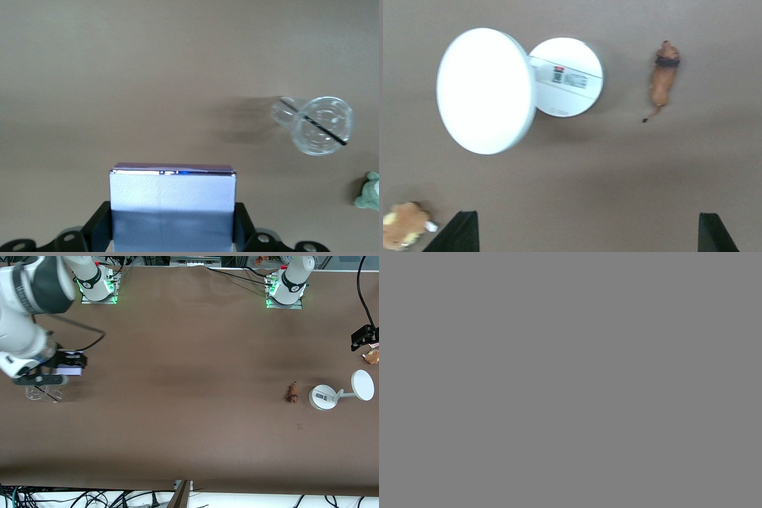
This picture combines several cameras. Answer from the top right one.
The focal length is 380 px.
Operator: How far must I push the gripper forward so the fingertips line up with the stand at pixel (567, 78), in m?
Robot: 0.390
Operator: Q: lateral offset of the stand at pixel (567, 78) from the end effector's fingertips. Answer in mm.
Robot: 58 left
